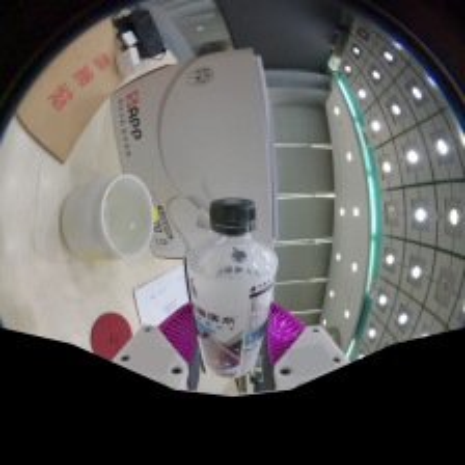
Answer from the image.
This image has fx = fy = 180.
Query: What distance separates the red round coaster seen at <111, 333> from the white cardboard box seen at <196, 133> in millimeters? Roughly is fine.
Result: Approximately 294 millimetres.
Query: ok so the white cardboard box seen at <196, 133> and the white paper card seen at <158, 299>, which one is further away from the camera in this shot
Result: The white paper card.
